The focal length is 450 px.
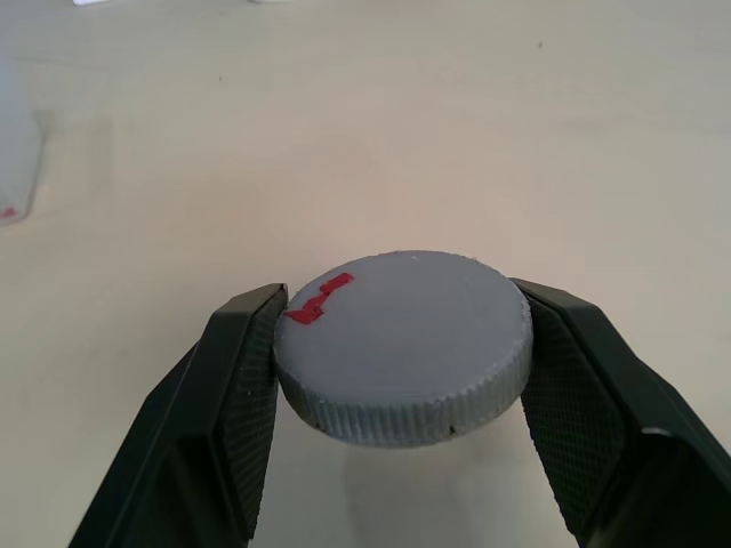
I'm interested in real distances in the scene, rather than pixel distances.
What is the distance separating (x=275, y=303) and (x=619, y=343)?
6.1 centimetres

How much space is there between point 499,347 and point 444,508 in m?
0.04

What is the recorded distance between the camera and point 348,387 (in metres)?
0.07

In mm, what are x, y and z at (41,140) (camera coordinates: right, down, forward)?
(-173, -73, 244)

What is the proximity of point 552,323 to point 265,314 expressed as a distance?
5.0 cm

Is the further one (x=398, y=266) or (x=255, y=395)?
(x=398, y=266)

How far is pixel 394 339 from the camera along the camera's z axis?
78mm

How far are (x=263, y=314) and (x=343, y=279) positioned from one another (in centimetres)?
2.1

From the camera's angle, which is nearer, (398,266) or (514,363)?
(514,363)

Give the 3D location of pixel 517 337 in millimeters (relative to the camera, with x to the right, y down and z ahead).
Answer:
(27, 11, 74)

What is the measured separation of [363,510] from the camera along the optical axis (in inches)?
3.47

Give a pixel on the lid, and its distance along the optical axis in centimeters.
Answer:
(406, 344), 7.7 centimeters

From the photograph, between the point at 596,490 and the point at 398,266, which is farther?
the point at 398,266

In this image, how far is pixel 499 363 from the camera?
7.0cm

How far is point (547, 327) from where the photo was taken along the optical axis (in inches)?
3.03

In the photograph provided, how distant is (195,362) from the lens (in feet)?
0.22

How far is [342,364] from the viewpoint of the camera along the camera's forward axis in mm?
74

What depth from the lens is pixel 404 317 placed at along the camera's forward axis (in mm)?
82
